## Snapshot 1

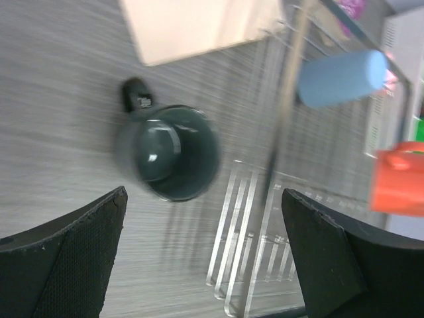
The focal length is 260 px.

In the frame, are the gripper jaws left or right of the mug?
left
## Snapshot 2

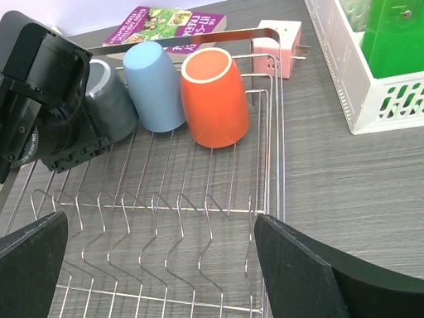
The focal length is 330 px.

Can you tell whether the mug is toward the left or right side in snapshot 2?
left
